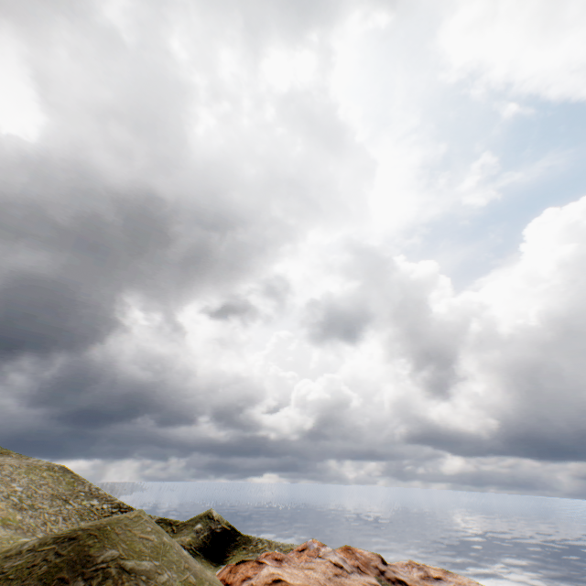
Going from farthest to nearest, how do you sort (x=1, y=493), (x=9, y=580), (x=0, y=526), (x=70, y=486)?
(x=70, y=486) → (x=1, y=493) → (x=0, y=526) → (x=9, y=580)

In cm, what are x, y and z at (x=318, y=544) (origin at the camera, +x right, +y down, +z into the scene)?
(278, 2774, 3234)

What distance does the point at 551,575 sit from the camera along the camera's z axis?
78.2m

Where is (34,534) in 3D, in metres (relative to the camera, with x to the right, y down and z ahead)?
(-28.06, 26.17, 31.78)

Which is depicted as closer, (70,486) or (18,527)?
(18,527)

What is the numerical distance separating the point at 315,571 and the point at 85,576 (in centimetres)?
1903

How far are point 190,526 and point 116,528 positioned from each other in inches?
870

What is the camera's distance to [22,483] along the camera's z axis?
39938 millimetres

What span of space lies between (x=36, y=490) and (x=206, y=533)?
80.4 feet

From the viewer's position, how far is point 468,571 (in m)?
78.3

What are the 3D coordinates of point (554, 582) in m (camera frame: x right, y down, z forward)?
(65.46, 72.57, 73.38)

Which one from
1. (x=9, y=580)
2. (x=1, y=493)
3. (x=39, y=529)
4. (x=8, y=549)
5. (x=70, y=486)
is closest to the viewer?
(x=9, y=580)

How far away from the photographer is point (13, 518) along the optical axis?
106 ft

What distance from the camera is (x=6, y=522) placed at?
31.0 metres

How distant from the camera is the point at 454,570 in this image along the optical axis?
258 ft

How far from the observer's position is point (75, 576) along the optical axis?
17.1 meters

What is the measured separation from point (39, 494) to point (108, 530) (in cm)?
3019

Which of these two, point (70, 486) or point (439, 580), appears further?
point (70, 486)

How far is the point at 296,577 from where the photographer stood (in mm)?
24234

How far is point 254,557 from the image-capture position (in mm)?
34281

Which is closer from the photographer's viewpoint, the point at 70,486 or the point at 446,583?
the point at 446,583

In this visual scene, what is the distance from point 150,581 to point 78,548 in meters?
5.18

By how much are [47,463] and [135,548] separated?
45.6 meters
